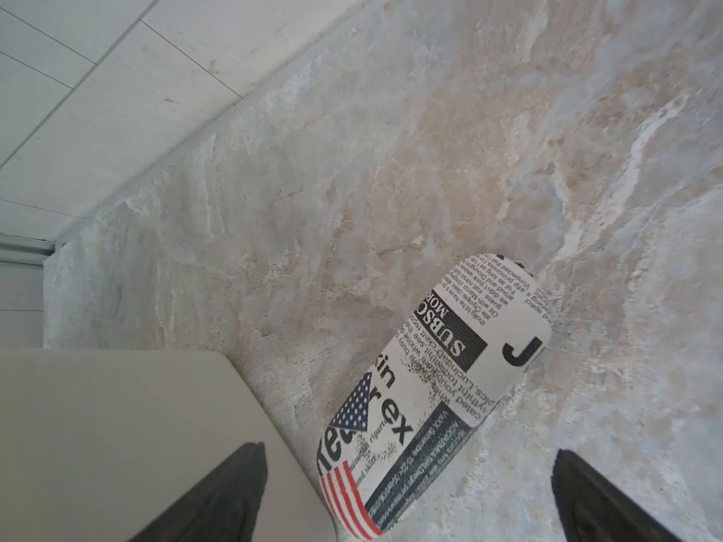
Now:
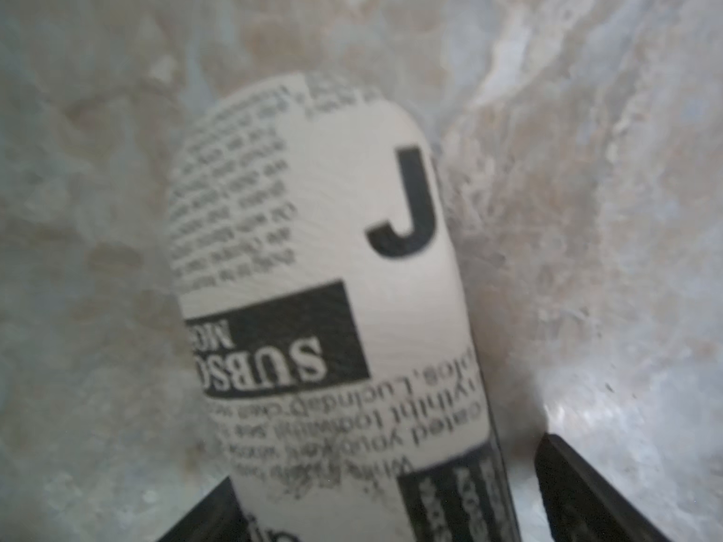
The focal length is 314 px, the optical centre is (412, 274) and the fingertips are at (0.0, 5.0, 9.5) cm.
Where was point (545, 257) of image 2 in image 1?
[594, 337]
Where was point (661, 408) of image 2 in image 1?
[683, 446]
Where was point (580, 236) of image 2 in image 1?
[615, 327]
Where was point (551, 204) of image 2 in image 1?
[597, 309]
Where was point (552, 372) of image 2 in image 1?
[601, 406]
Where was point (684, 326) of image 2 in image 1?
[692, 390]
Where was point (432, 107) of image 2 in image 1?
[533, 260]
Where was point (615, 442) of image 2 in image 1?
[650, 465]
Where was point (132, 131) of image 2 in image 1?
[401, 262]
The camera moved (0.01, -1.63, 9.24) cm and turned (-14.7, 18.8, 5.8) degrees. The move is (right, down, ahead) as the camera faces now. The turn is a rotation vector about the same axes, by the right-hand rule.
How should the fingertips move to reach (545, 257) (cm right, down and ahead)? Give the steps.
In image 1: (594, 337)
Lens distortion: small
Without the rotation = (594, 337) rotated by (14.7, -18.8, -5.8) degrees = (474, 241)
Parallax in x = 474 − 545 = -71 px
Pixels from centre = 474 − 412 = 62 px
Depth = (focal length × move right − pixels from centre × move ahead) ÷ parallax = (314 × 0.01 − 62 × 9.24) ÷ (-71) = (3.14 − 572.88) ÷ (-71) = -569.74 ÷ (-71) = 8.0 cm
Right of the camera = (x − centre x) × depth ÷ focal length = (545 − 412) × 8.0 ÷ 314 = 3.4 cm
Down from the camera = (y − centre y) × depth ÷ focal length = (257 − 274) × 8.0 ÷ 314 = -0.4 cm
Offset = (right, down, depth) − fingertips = (3.4, -0.4, 8.0) − (0.0, 5.0, 9.5) = (3.4, -5.4, -1.5) cm
Between the fingers? no
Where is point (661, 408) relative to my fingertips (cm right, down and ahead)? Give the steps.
In image 1: (683, 446)
Lens distortion: small
Without the rotation = (683, 446) rotated by (14.7, -18.8, -5.8) degrees = (534, 315)
Parallax in x = 534 − 661 = -127 px
Pixels from centre = 534 − 412 = 122 px
Depth = (focal length × move right − pixels from centre × move ahead) ÷ parallax = (314 × 0.01 − 122 × 9.24) ÷ (-127) = (3.14 − 1127.28) ÷ (-127) = -1124.14 ÷ (-127) = 8.9 cm
Right of the camera ≈ 7.1 cm
Down from the camera ≈ 3.5 cm
Offset = (right, down, depth) − fingertips = (7.1, 3.5, 8.9) − (0.0, 5.0, 9.5) = (7.1, -1.5, -0.6) cm
Between the fingers? no
